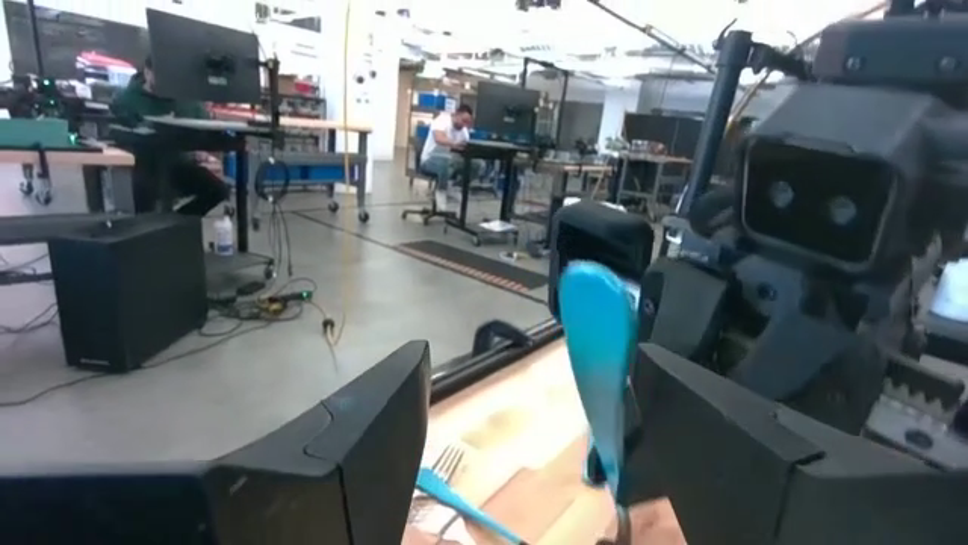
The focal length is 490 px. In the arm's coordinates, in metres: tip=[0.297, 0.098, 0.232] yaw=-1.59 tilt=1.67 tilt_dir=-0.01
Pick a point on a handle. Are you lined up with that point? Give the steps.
Handle: pixel (595, 348)
Spot straight below the gripper: (533, 362)
Gap right in the picture: about 0.012 m
Gap up in the picture: about -0.005 m (measured in the arm's xy plane; from this camera angle, the point appears above the landing spot)
Picture right, in the arm's axes = (cos(yaw), sin(yaw)) = (cos(-1.59), sin(-1.59)) = (-0.019, -1.000)
Picture up, in the arm's axes = (-sin(yaw), cos(yaw)) = (1.000, -0.019)
Move = gap right * picture right + gap up * picture up = 0.012 * (-0.019, -1.000) + (-0.005) * (1.000, -0.019) = (-0.005, -0.012) m
New position = tip + move = (0.297, 0.098) + (-0.005, -0.012) = (0.292, 0.086) m
Length of the move = sqrt((-0.005)^2 + (-0.012)^2) = 0.013 m
Lined up (within 0.02 m)? 0.013 < 0.02, so yes
